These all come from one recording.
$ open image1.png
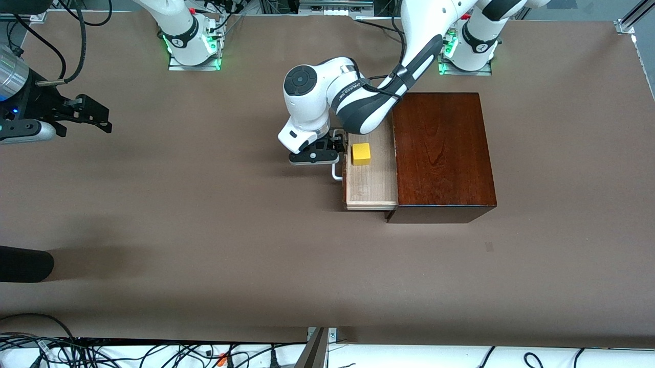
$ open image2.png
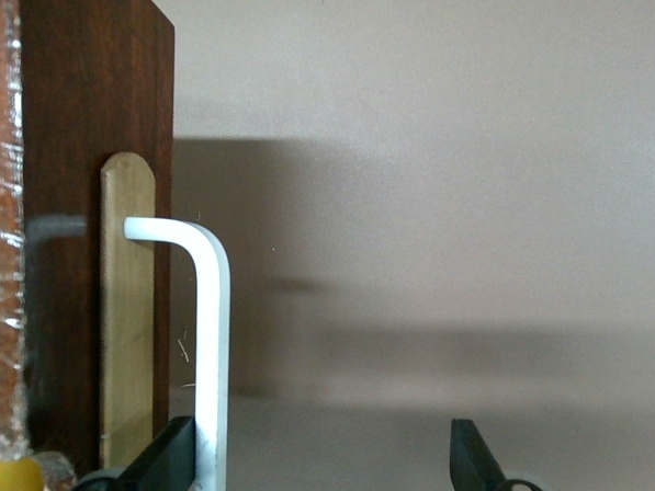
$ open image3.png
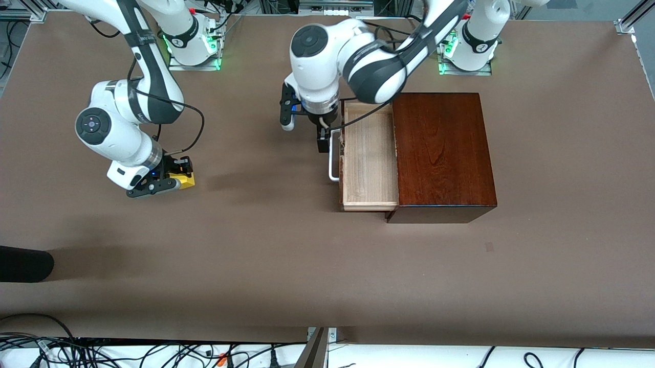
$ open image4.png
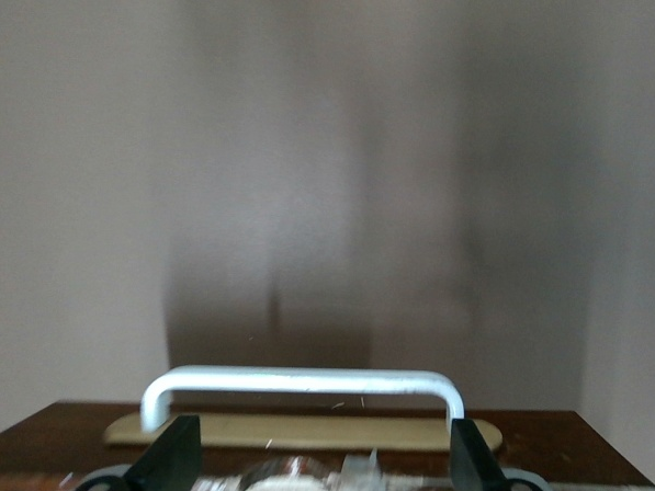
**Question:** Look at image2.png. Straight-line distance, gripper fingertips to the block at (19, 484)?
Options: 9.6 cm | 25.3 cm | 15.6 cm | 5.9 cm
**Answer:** 9.6 cm

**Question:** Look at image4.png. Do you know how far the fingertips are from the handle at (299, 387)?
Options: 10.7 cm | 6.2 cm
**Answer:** 6.2 cm

